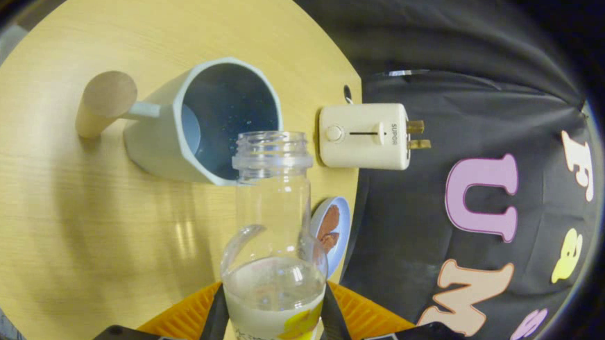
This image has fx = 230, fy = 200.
Q1. Which is nearer to the camera, would you say: the point at (253, 177) or the point at (463, 182)?
A1. the point at (253, 177)

Q2. The point at (394, 219) further away than the point at (453, 273)?
A2. yes

Q3. Hey, which is nearer the camera, the point at (129, 250) or the point at (353, 40)?
A3. the point at (129, 250)

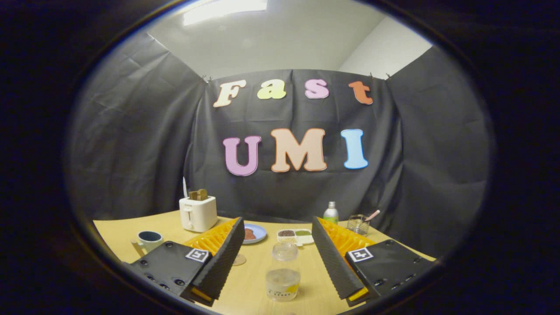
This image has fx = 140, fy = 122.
Q4. Which is nearer to the camera, would you say: the point at (306, 214) or the point at (190, 155)?
A4. the point at (306, 214)

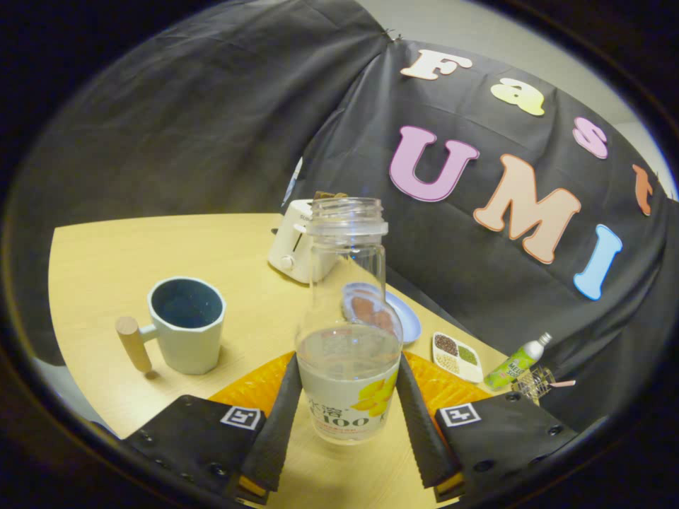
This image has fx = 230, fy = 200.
Q5. Which is nearer to the camera, would you say: the point at (538, 251) or the point at (336, 287)?
A5. the point at (336, 287)

